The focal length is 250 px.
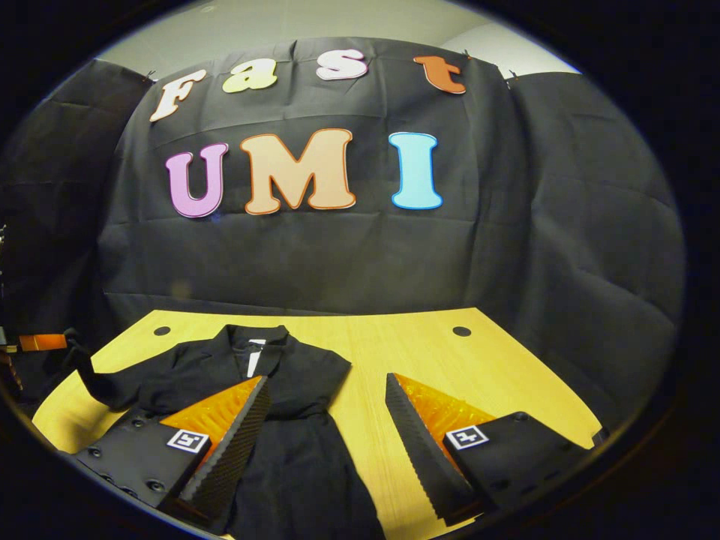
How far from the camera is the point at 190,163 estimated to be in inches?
26.93

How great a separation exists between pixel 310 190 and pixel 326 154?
0.144m

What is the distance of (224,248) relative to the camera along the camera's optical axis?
77.1 cm

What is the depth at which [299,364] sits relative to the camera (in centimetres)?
44.6

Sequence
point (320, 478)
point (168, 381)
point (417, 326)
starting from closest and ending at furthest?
point (320, 478) < point (168, 381) < point (417, 326)

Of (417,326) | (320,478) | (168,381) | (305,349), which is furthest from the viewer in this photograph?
(417,326)

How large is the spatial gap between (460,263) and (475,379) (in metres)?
0.488

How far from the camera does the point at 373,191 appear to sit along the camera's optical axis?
75.3 cm

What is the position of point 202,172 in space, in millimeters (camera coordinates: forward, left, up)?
(701, 541, 424)

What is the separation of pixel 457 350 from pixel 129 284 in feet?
4.273

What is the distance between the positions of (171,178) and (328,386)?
0.970 metres

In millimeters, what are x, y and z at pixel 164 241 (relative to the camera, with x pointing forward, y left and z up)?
(742, 747, 150)

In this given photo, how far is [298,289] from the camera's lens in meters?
0.819

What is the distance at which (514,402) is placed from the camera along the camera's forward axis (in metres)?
0.334

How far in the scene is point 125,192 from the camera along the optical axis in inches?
26.38

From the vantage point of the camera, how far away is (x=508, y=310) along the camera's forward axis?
872 millimetres

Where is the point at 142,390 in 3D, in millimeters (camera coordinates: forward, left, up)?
(250, 372, -231)

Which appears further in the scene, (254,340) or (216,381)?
(254,340)

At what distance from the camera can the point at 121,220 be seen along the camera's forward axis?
0.698 metres

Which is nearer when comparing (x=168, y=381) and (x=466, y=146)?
(x=168, y=381)

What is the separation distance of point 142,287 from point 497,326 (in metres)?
1.370

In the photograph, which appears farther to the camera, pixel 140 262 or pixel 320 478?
pixel 140 262

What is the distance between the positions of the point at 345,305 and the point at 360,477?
655 mm
